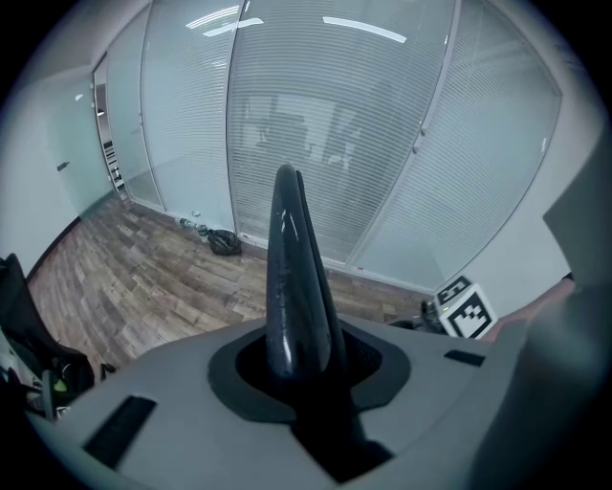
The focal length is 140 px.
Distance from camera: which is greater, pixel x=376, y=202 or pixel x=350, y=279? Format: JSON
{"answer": "pixel x=350, y=279"}
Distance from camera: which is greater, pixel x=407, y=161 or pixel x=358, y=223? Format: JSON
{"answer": "pixel x=358, y=223"}
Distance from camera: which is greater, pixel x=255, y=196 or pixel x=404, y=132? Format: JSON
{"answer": "pixel x=255, y=196"}
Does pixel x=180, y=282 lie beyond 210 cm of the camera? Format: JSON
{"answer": false}
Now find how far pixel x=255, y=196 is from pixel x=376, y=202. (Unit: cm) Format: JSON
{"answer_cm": 87.2}
